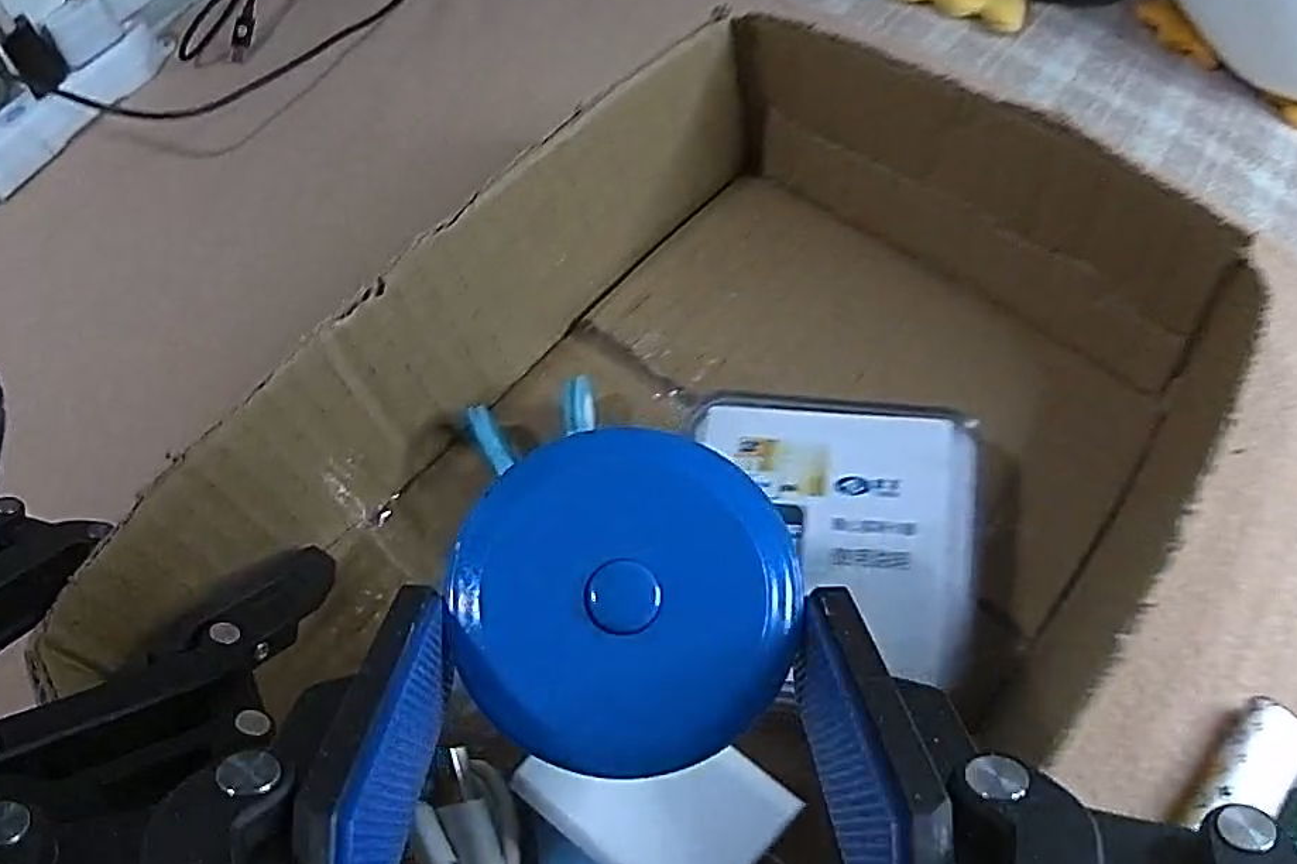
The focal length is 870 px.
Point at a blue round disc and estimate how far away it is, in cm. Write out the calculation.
Location: (627, 585)
Opposite edges: (448, 578), (796, 627)
Size in pixels = √((796 − 448)² + (627 − 578)²) = 351 px
Physical size ≈ 4.8 cm
Depth = focal length × physical size ÷ size in pixels = 870 × 4.8 ÷ 351 = 11.9 cm
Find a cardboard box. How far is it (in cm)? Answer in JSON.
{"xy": [783, 209], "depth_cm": 26.7}
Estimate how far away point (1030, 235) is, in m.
0.21
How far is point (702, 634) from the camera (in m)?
0.11
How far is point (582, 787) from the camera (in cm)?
15.4
